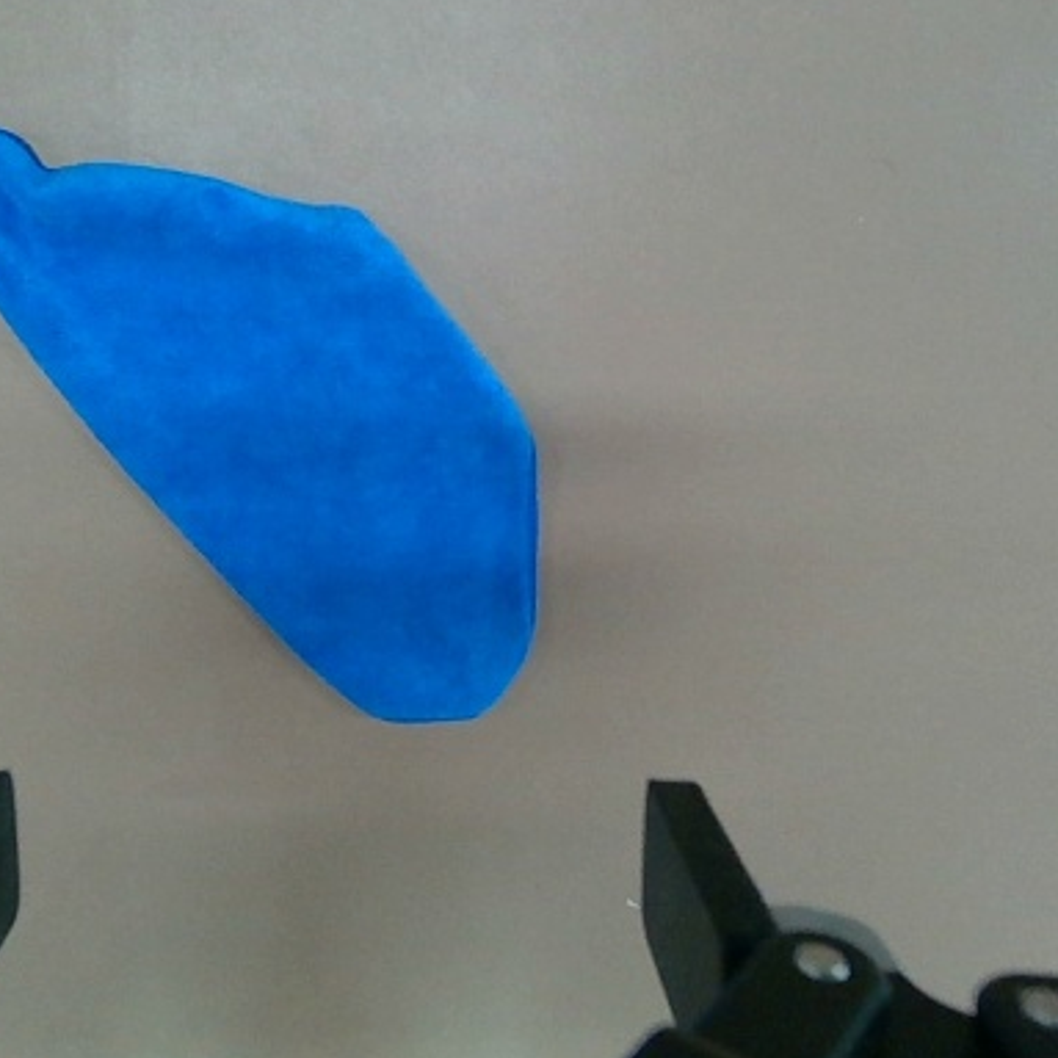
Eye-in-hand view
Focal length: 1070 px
The length of the blue towel is what? (Unit: mm)
327
Give me the width of the blue towel, please. (Unit: mm)
174
What is the distance between the camera and the blue towel? (Unit: mm)
526
